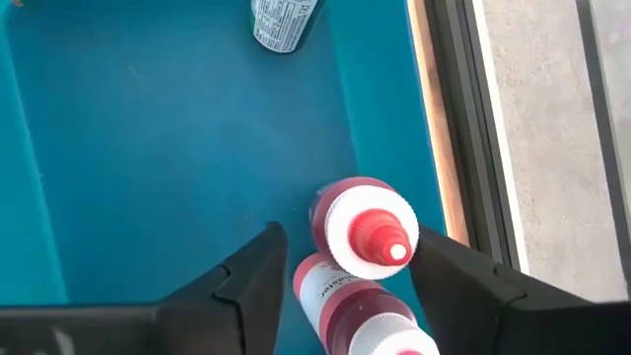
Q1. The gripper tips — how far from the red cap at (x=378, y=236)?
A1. Something like 0.024 meters.

